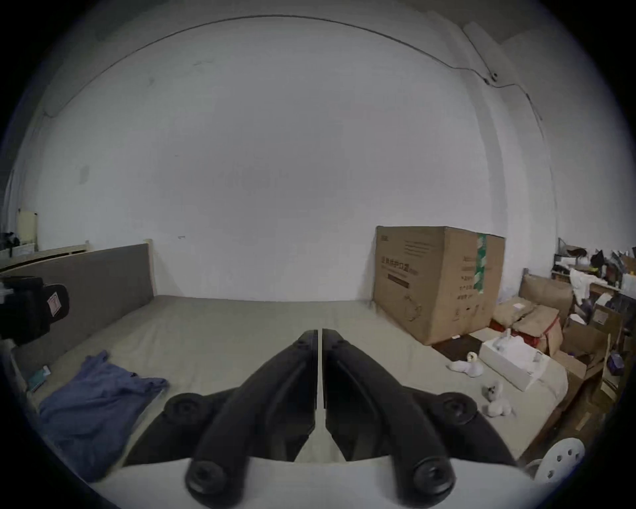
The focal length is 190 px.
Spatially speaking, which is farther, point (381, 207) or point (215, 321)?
point (381, 207)

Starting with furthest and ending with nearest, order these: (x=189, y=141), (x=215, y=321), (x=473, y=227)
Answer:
1. (x=473, y=227)
2. (x=189, y=141)
3. (x=215, y=321)

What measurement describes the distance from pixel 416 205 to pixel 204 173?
1.40m

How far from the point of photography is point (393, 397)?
0.05m

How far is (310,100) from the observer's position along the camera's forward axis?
0.96 meters

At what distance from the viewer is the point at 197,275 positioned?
1.03 m

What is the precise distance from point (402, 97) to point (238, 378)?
1.88 meters

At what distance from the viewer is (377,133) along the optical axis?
41.20 inches

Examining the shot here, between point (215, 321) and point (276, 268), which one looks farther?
point (276, 268)

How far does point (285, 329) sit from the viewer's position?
78.1cm

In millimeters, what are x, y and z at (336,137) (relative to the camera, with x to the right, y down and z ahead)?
(113, -731, 1028)

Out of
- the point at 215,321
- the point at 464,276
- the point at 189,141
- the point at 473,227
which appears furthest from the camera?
the point at 473,227

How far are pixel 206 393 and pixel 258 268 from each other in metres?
0.79

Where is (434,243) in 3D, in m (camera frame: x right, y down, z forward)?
(0.458, -0.045, 0.652)

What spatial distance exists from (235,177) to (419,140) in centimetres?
128.9

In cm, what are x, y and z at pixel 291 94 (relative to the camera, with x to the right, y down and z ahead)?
(-17.2, -104.9, 93.7)

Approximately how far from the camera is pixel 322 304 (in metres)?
1.10

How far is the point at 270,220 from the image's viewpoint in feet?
3.48

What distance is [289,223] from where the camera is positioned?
1080 millimetres

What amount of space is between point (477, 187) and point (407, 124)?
0.83 meters

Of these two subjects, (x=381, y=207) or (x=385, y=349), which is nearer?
(x=385, y=349)

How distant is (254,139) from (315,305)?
107.5 cm

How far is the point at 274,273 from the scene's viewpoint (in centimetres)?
110.4
